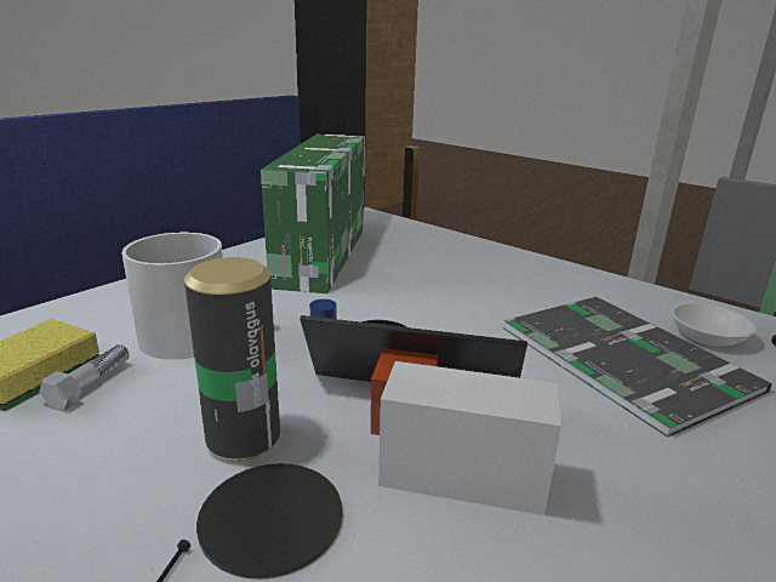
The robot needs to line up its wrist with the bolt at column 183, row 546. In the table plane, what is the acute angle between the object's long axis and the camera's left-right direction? 77 degrees
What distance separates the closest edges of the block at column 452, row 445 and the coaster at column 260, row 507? 28 mm
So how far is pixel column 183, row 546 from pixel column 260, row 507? 48 mm
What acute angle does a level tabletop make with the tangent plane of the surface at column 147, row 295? 90 degrees
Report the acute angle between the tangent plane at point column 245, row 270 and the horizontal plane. 0 degrees
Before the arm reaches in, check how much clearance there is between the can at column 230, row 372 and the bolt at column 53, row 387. 114 mm
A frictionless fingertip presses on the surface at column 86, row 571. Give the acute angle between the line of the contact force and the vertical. 0 degrees
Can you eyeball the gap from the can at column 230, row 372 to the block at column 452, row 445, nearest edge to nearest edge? 80 mm
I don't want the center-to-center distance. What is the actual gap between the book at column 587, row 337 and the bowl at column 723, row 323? 10 mm
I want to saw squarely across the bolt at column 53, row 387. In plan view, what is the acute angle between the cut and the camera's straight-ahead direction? 69 degrees
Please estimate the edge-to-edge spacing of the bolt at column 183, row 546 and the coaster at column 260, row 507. 4 mm
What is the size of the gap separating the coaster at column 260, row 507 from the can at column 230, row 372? 10 mm
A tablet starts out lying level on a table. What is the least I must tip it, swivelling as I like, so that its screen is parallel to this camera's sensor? 66 degrees
